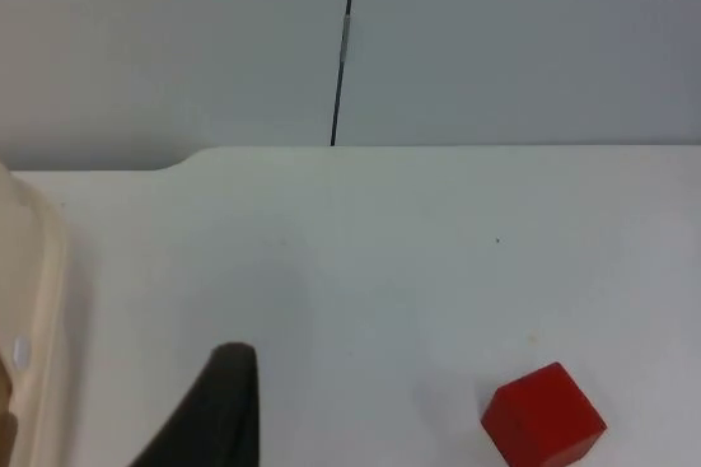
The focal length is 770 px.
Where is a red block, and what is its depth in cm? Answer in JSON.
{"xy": [543, 415], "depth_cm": 47.6}
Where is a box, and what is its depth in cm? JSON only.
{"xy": [27, 280], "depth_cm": 40.3}
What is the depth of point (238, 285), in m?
0.592
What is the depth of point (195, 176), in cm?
66.9
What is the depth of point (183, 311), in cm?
57.4
